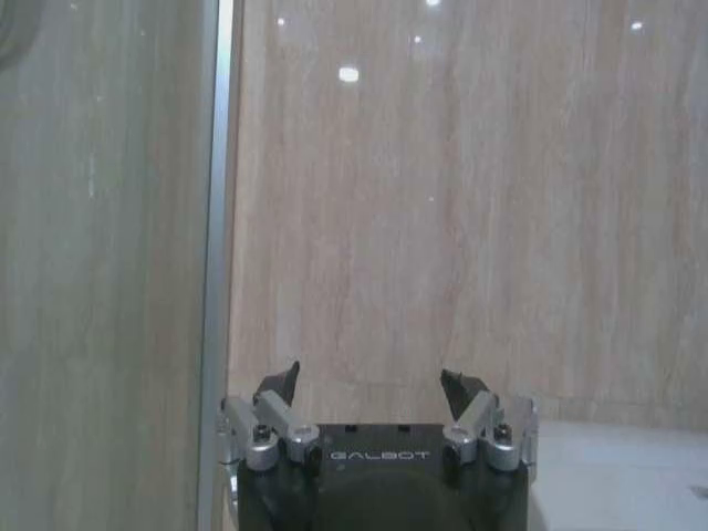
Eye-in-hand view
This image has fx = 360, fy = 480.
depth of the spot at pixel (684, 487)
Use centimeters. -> 39.0 cm.
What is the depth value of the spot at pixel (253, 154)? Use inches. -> Approximately 24.3 in.
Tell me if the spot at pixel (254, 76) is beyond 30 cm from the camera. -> Yep.
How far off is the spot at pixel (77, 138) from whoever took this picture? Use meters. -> It's 0.688 m away.
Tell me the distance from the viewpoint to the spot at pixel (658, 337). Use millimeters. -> Estimated at 625 mm.
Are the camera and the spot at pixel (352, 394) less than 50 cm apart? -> Nope.
